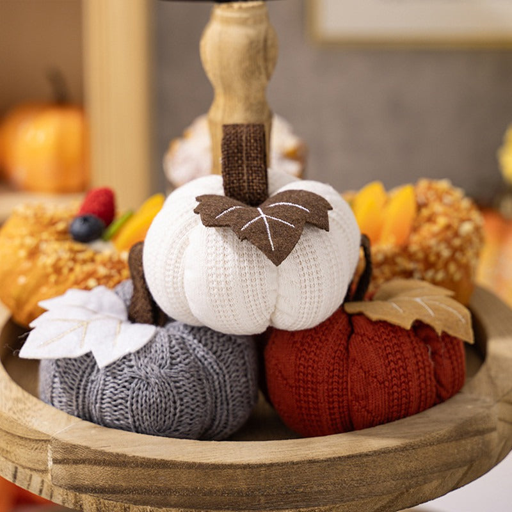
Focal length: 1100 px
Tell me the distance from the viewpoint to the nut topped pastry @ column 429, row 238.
roughly 23.2 in
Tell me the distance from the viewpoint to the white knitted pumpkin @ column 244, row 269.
roughly 17.8 in
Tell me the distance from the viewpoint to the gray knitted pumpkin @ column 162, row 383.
roughly 18.5 in
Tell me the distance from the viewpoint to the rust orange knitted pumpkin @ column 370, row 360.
roughly 18.6 in
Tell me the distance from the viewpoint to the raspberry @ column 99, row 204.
roughly 23.1 in
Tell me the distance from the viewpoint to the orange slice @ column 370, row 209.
roughly 23.5 in
